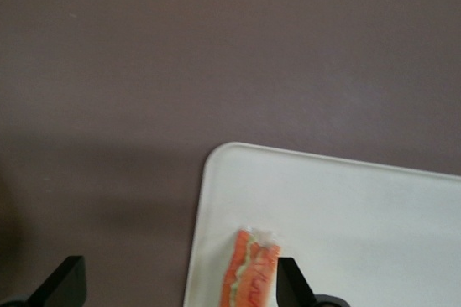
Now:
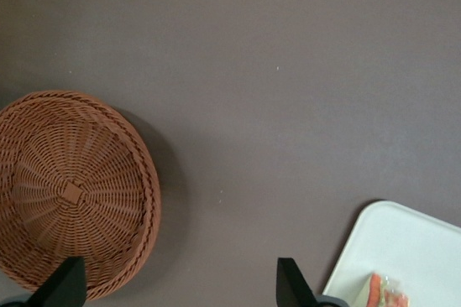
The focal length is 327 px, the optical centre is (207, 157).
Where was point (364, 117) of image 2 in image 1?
[184, 51]
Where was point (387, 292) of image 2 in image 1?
[255, 247]
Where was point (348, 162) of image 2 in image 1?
[181, 108]
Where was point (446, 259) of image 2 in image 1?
[311, 193]
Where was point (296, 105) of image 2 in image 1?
[106, 54]
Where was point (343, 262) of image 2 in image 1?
[204, 225]
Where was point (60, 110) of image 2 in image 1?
out of view
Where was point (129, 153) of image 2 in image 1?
out of view
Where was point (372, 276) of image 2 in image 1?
[239, 234]
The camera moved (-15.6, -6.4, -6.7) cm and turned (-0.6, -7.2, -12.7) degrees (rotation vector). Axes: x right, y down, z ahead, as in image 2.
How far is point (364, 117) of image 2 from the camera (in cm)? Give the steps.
Match in image 1: (184, 51)
Lens distortion: small
With the camera's turn undone = (184, 51) rotated by (0.6, 7.2, 12.7) degrees = (249, 49)
Disparity in x = 249 - 364 = -115 px
Pixels from centre = 249 - 207 = 42 px
Depth = (focal length · move right - pixels from centre · move ahead) / disparity = (327 · (-15.6) - 42 · (-6.7)) / (-115) = (-5101.2 - (-281.4)) / (-115) = -4819.8 / (-115) = 41.9 cm
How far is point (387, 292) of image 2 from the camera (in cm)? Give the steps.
Match in image 1: (255, 247)
Lens distortion: small
With the camera's turn undone = (255, 247) rotated by (0.6, 7.2, 12.7) degrees = (276, 258)
Disparity in x = 276 - 387 = -111 px
Pixels from centre = 276 - 207 = 69 px
Depth = (focal length · move right - pixels from centre · move ahead) / disparity = (327 · (-15.6) - 69 · (-6.7)) / (-111) = (-5101.2 - (-462.3)) / (-111) = -4638.9 / (-111) = 41.8 cm
